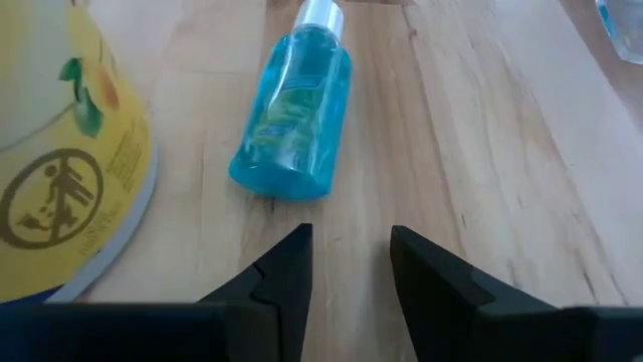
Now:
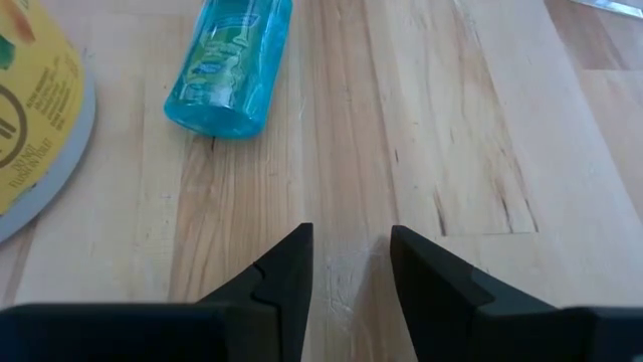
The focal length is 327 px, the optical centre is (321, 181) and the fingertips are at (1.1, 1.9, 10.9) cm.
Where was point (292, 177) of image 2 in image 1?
[356, 243]
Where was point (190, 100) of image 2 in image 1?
[255, 161]
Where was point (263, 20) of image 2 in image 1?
[326, 81]
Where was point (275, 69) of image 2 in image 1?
[339, 130]
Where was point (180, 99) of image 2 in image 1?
[245, 160]
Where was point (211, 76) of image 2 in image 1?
[277, 138]
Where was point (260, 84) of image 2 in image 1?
[324, 146]
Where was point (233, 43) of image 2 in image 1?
[299, 105]
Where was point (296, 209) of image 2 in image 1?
[362, 277]
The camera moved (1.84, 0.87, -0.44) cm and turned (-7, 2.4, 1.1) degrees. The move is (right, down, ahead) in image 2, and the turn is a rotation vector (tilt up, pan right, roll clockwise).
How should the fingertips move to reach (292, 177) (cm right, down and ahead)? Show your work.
Same point in image 1: (356, 243)
Lens distortion: small
Without the rotation = (356, 243) rotated by (7, -2.4, -1.1) degrees = (343, 202)
Disparity in x = 343 − 292 = 51 px
Pixels from centre = 343 − 321 = 22 px
Depth = (focal length × move right − pixels from centre × move ahead) / disparity = (327 × 1.84 − 22 × (-0.44)) / 51 = (601.68 − (-9.68)) / 51 = 611.36 / 51 = 12.0 cm
Right of the camera = (x − centre x) × depth / focal length = (292 − 321) × 12.0 / 327 = -1.1 cm
Down from the camera = (y − centre y) × depth / focal length = (177 − 181) × 12.0 / 327 = -0.1 cm
Offset = (right, down, depth) − fingertips = (-1.1, -0.1, 12.0) − (1.1, 1.9, 10.9) = (-2.2, -2.0, 1.1) cm
If I closed now, would that point be between the fingertips? no
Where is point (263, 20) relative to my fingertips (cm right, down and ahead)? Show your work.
Same point in image 1: (326, 81)
Lens distortion: small
Without the rotation = (326, 81) rotated by (7, -2.4, -1.1) degrees = (310, 35)
Disparity in x = 310 − 263 = 47 px
Pixels from centre = 310 − 321 = -11 px
Depth = (focal length × move right − pixels from centre × move ahead) / disparity = (327 × 1.84 − (-11) × (-0.44)) / 47 = (601.68 − 4.84) / 47 = 596.84 / 47 = 12.7 cm
Right of the camera = (x − centre x) × depth / focal length = (263 − 321) × 12.7 / 327 = -2.3 cm
Down from the camera = (y − centre y) × depth / focal length = (20 − 181) × 12.7 / 327 = -6.3 cm
Offset = (right, down, depth) − fingertips = (-2.3, -6.3, 12.7) − (1.1, 1.9, 10.9) = (-3.4, -8.2, 1.8) cm
If I closed now, would that point be between the fingertips? no
